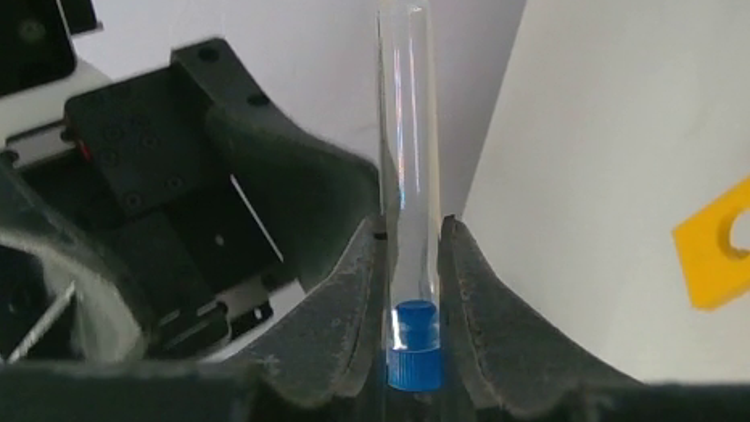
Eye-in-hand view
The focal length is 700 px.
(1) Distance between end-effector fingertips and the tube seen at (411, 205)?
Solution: 1.4 centimetres
